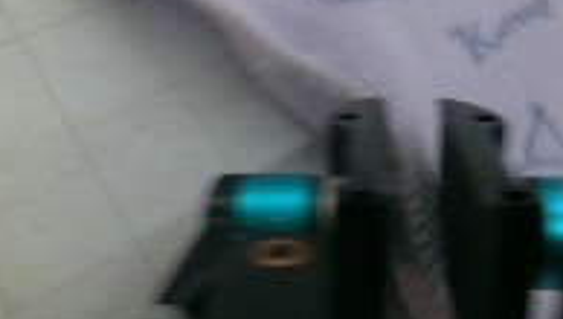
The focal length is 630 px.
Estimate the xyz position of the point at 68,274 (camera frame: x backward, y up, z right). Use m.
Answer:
(-0.102, -0.017, -0.032)

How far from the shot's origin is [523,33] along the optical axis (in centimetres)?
11.8

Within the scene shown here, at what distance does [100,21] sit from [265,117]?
0.142ft

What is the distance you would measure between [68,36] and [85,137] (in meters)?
0.023

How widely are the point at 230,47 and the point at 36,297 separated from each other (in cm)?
5.0

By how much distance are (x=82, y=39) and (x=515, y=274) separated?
0.090 meters

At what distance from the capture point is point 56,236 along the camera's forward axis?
4.11 inches

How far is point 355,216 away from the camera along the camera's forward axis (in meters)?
0.073

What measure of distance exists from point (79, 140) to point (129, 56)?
0.020m

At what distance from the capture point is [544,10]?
0.123 meters

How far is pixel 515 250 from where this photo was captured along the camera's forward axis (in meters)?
0.071

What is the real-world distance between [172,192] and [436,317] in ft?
0.160

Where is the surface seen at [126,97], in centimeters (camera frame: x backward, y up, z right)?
(-11.8, 1.2, -2.8)

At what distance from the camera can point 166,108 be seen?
0.118m

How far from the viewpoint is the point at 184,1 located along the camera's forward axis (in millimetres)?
113

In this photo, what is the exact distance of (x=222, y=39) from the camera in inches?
4.40

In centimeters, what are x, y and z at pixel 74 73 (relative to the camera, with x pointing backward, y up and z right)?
(-11.9, 1.6, -3.7)

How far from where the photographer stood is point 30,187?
0.354 feet
